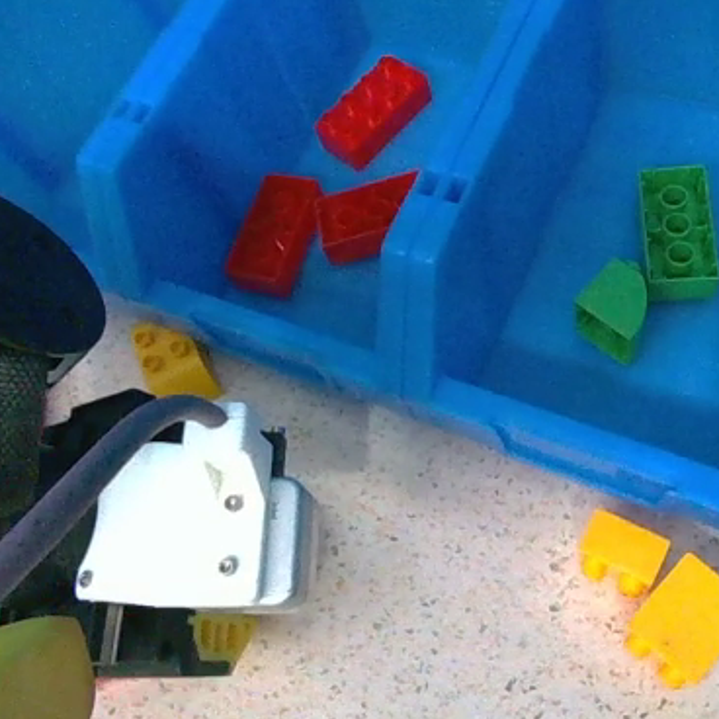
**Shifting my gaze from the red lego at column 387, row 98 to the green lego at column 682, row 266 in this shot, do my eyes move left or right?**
right

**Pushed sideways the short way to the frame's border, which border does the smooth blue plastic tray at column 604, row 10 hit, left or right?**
right

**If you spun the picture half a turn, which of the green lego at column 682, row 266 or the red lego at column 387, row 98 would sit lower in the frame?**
the red lego

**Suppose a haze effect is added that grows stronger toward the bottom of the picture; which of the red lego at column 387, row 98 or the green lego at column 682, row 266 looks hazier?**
the green lego

